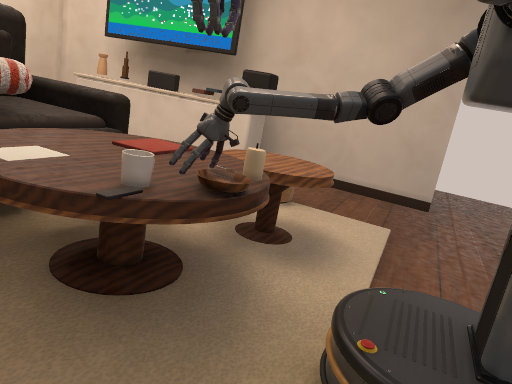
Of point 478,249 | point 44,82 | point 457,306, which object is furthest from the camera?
point 478,249

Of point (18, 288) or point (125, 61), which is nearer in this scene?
point (18, 288)

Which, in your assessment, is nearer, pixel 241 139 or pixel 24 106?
pixel 24 106

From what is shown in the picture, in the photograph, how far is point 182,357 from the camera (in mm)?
1151

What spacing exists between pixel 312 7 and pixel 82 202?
3501 mm

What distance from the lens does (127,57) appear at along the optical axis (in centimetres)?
431.4

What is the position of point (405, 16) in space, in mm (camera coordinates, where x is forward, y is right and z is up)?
(3527, 1331, 1562)

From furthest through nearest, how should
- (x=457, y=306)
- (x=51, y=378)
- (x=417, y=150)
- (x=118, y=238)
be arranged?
(x=417, y=150)
(x=118, y=238)
(x=457, y=306)
(x=51, y=378)

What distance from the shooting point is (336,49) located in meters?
3.807

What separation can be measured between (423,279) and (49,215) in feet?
6.416

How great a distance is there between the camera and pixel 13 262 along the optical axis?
1.497 metres

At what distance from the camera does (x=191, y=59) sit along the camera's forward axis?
14.597 feet

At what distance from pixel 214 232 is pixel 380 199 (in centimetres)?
219.9

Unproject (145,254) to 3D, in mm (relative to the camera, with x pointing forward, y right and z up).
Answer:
(1686, -470, -266)

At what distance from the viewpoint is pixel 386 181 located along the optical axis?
3.812 m

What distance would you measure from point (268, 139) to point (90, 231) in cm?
262.1

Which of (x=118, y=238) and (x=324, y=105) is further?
(x=118, y=238)

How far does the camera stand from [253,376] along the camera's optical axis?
112.6 centimetres

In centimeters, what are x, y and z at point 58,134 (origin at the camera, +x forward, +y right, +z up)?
(169.4, -84.4, 24.6)

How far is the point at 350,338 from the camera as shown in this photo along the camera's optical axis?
3.155 ft

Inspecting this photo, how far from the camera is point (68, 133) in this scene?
5.764ft

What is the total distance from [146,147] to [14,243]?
673 mm

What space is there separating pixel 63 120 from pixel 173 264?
3.314ft
